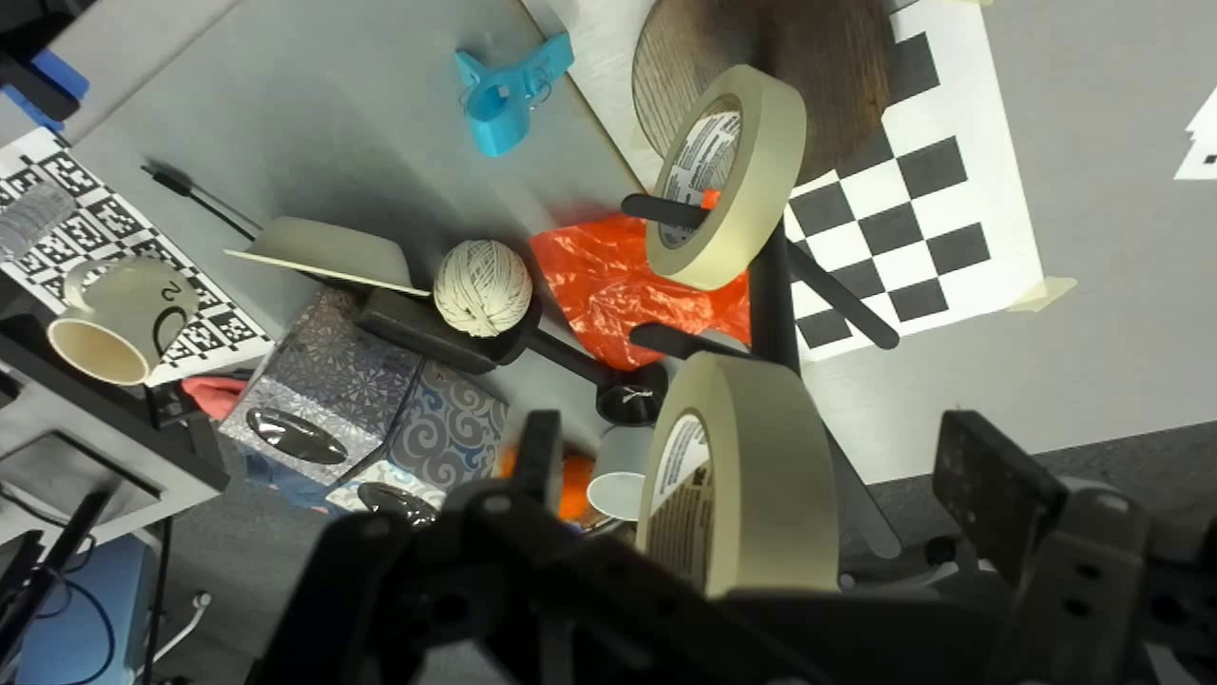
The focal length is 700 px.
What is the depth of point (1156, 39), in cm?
43.0
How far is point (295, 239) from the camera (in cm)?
52.7
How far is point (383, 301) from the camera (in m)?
0.619
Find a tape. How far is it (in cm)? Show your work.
Position in the image: (704, 255)
Edge pixels: (685, 285), (766, 75)
Apparent size = √((766 - 685)² + (285 - 75)²) = 225 px
Real size ≈ 10.4 cm
Distance = focal length × real size / apparent size = 700 × 10.4 / 225 = 32.4 cm
